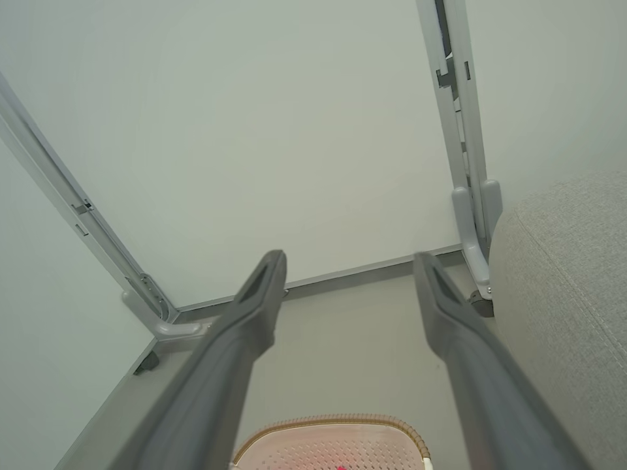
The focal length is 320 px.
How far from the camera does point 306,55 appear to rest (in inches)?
25.68

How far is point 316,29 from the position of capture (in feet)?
2.06

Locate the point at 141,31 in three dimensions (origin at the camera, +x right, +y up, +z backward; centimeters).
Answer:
(-35.9, 42.6, -67.8)

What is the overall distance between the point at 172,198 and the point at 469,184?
2.503 feet

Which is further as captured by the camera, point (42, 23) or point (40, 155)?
point (40, 155)

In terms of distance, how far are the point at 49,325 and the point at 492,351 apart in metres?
0.94

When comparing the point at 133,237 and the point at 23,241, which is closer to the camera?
the point at 23,241

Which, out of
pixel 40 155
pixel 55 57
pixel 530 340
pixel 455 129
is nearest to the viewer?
pixel 530 340

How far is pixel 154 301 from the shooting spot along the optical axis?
104.8 centimetres

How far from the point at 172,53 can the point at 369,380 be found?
2.660 feet

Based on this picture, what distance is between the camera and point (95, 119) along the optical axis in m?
0.80

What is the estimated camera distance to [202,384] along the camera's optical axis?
0.218 ft

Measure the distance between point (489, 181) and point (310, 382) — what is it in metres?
0.61

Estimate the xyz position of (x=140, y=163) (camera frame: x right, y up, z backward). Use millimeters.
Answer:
(-440, 183, -842)

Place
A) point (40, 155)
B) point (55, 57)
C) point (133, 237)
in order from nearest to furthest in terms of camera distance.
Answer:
point (55, 57)
point (40, 155)
point (133, 237)

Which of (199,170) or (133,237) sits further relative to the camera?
(133,237)

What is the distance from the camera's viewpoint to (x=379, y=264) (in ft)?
2.88

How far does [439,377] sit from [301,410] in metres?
0.29

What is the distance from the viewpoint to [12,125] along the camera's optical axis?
2.527ft

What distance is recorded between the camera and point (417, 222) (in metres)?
0.79

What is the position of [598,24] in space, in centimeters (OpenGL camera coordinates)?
(52.3, 38.9, -52.5)

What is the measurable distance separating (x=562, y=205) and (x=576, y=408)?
230 millimetres

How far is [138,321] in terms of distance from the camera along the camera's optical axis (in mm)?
943
